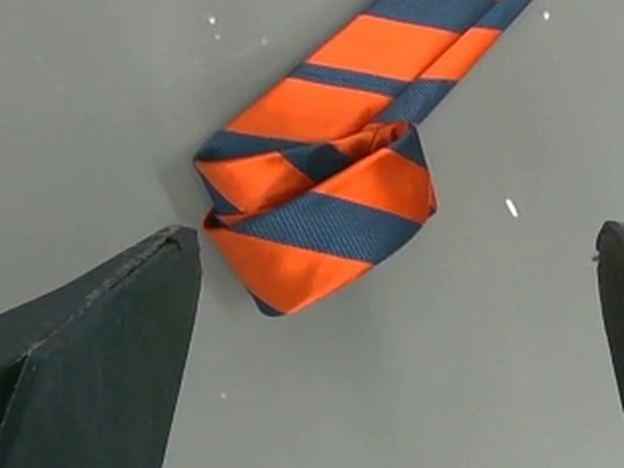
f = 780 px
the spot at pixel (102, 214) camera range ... 0.282m
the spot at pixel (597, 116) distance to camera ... 0.337m
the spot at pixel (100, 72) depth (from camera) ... 0.285m
